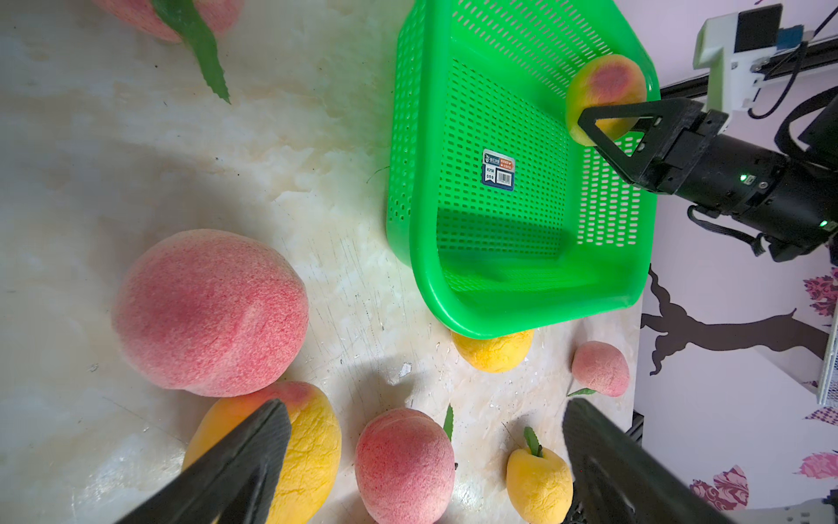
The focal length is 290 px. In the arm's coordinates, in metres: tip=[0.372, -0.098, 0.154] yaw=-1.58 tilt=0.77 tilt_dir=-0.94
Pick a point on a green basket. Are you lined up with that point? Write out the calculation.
Green basket: at (528, 257)
Where the gripper would land, going straight down: (299, 324)
Error right in the picture ≈ 0.270 m
Error up in the picture ≈ 0.033 m
Picture right, in the arm's axes = (cos(yaw), sin(yaw)) = (cos(-1.58), sin(-1.58)) = (-0.009, -1.000)
Picture up, in the arm's axes = (-sin(yaw), cos(yaw)) = (1.000, -0.009)
Move = error right × picture right + error up × picture up = 0.270 × (-0.009, -1.000) + 0.033 × (1.000, -0.009) = (0.031, -0.270) m
Goal = tip + move = (0.372, -0.098) + (0.031, -0.270) = (0.403, -0.368) m
Distance to move = √(0.031² + (-0.270)²) = 0.272 m
Lined up (within 0.02 m)? 0.272 ≥ 0.02, so no
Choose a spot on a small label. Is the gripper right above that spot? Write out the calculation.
Small label: at (499, 166)
Where the gripper would land, going straight down: (299, 324)
Error right in the picture ≈ 0.204 m
Error up in the picture ≈ 0.128 m
Picture right, in the arm's axes = (cos(yaw), sin(yaw)) = (cos(-1.58), sin(-1.58)) = (-0.009, -1.000)
Picture up, in the arm's axes = (-sin(yaw), cos(yaw)) = (1.000, -0.009)
Move = error right × picture right + error up × picture up = 0.204 × (-0.009, -1.000) + 0.128 × (1.000, -0.009) = (0.126, -0.205) m
Goal = tip + move = (0.372, -0.098) + (0.126, -0.205) = (0.498, -0.303) m
Distance to move = √(0.126² + (-0.205)²) = 0.241 m
Lined up (within 0.02 m)? 0.241 ≥ 0.02, so no
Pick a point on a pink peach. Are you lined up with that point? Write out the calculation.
Pink peach: at (406, 452)
Where the gripper would land, going straight down: (299, 324)
Error right in the picture ≈ 0.055 m
Error up in the picture ≈ -0.081 m
Picture right, in the arm's axes = (cos(yaw), sin(yaw)) = (cos(-1.58), sin(-1.58)) = (-0.009, -1.000)
Picture up, in the arm's axes = (-sin(yaw), cos(yaw)) = (1.000, -0.009)
Move = error right × picture right + error up × picture up = 0.055 × (-0.009, -1.000) + (-0.081) × (1.000, -0.009) = (-0.081, -0.054) m
Goal = tip + move = (0.372, -0.098) + (-0.081, -0.054) = (0.291, -0.152) m
Distance to move = √((-0.081)² + (-0.054)²) = 0.097 m
Lined up (within 0.02 m)? 0.097 ≥ 0.02, so no
